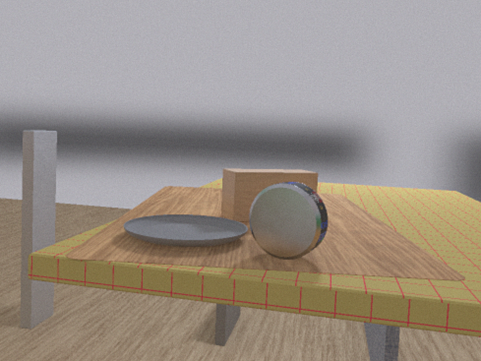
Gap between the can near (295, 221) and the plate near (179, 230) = 3 cm
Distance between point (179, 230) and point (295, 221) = 19 cm
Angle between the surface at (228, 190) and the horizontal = 90 deg
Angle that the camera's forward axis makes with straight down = 84 deg
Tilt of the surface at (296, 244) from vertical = 0 deg
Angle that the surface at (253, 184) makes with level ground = 90 deg
